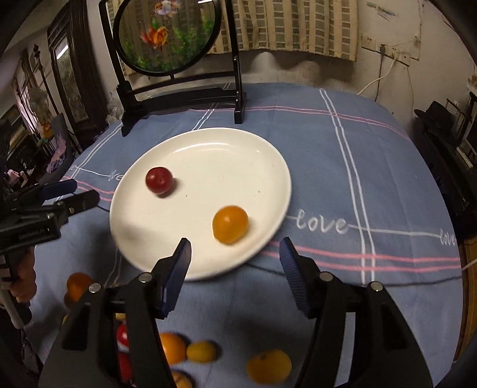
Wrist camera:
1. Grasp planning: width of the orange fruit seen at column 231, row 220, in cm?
4.3
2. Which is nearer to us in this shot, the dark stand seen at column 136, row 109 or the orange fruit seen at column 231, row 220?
orange fruit
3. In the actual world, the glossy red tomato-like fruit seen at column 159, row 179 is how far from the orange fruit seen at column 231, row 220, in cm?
12.1
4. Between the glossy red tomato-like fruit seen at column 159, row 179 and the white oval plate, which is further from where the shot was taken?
white oval plate
